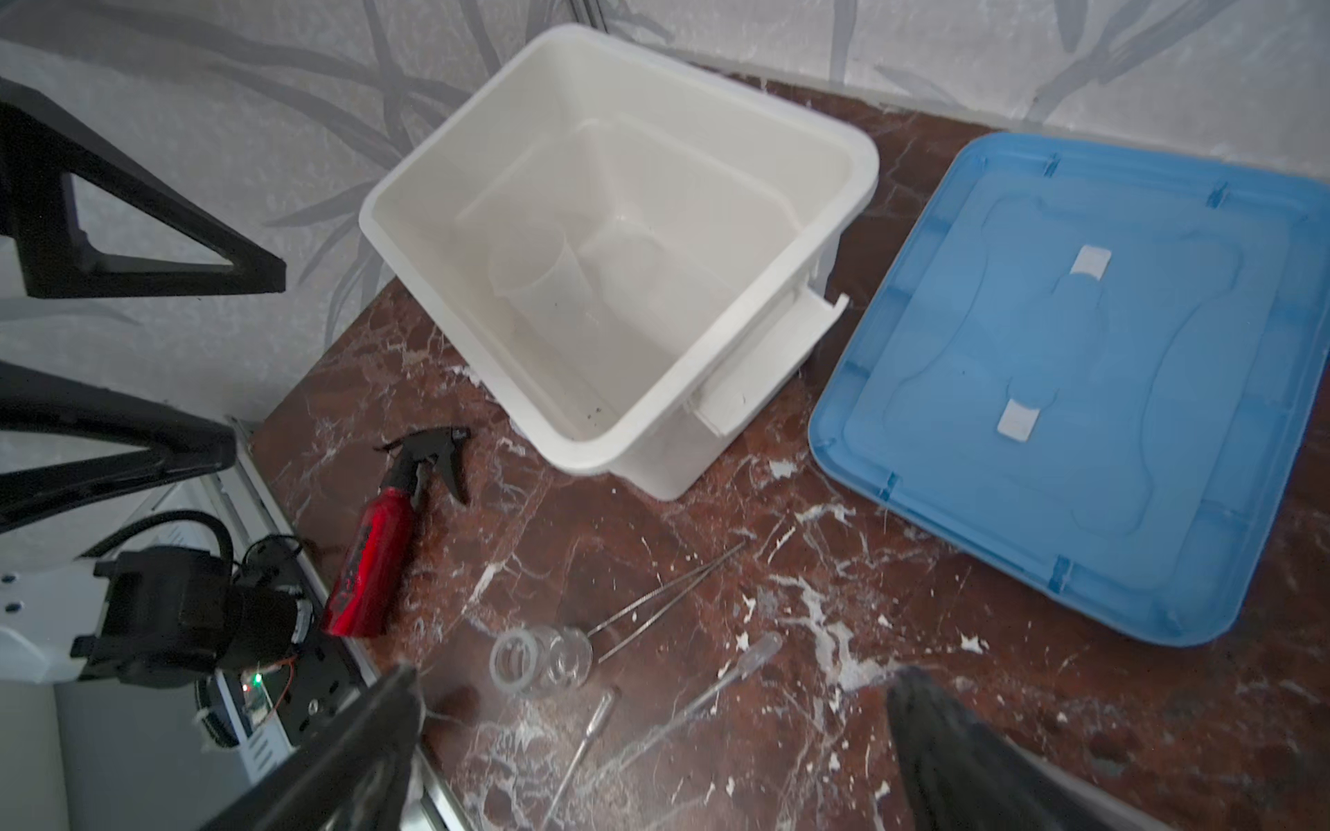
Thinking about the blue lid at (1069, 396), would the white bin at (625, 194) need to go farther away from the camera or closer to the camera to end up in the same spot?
Closer
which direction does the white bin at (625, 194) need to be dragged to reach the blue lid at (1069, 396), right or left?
Right
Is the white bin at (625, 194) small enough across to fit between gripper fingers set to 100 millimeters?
No
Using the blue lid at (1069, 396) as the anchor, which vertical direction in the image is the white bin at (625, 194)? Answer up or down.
Up
